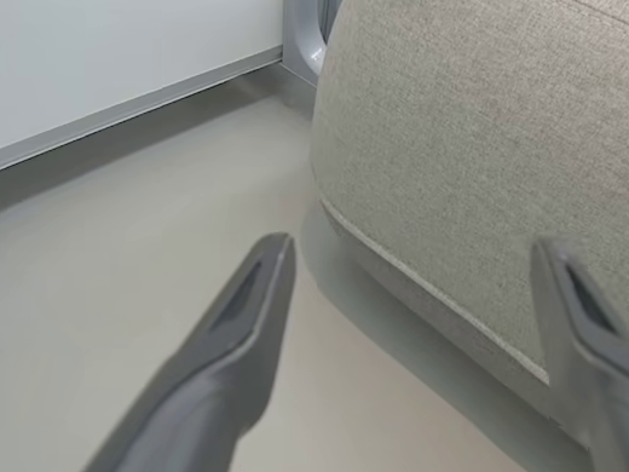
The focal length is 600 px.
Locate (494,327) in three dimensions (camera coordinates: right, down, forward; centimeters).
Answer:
(12.2, 6.2, 38.6)

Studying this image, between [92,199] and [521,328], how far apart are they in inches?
17.31

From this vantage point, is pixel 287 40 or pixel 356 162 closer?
pixel 356 162

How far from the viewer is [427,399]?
48.6 centimetres

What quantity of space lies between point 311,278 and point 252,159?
0.183 m

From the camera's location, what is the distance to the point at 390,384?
19.48 inches

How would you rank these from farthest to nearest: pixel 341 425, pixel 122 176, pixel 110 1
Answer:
pixel 122 176 → pixel 110 1 → pixel 341 425

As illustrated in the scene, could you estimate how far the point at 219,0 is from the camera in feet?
1.995

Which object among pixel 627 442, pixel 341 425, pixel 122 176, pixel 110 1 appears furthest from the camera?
pixel 122 176

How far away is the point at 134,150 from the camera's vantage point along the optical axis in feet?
2.187

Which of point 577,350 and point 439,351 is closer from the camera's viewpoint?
point 577,350

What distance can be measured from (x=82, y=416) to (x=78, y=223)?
0.203 meters

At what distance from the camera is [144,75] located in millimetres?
601

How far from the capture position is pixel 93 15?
1.730 ft

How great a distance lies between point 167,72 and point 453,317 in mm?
390

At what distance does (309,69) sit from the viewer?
68.8cm

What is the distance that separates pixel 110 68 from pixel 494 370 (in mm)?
434

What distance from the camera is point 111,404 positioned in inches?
18.32

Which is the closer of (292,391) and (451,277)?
(451,277)

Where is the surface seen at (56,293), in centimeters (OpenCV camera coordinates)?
(-21.6, 4.8, 53.1)

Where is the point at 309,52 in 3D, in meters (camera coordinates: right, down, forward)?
(-0.004, -0.216, 0.692)

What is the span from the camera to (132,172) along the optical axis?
64.3 centimetres

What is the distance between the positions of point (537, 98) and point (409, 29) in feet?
0.301
